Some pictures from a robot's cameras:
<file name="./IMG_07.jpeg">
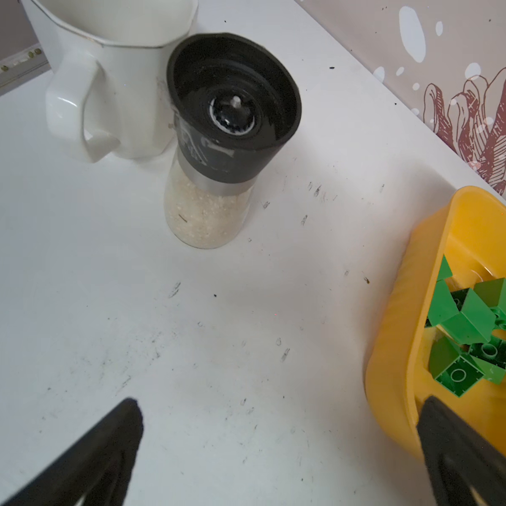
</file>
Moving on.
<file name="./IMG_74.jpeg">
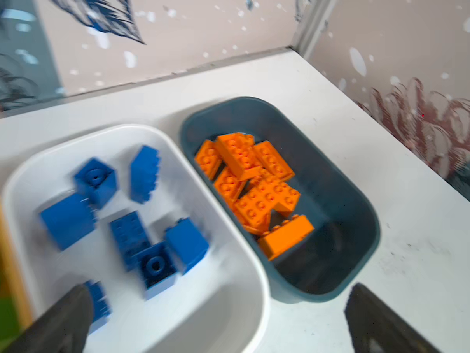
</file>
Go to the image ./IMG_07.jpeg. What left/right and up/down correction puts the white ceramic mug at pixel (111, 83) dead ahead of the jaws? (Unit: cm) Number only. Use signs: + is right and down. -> (-8.7, -9.2)
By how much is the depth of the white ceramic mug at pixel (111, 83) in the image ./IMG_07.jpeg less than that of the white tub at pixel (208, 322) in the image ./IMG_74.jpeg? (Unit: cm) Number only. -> 10.5
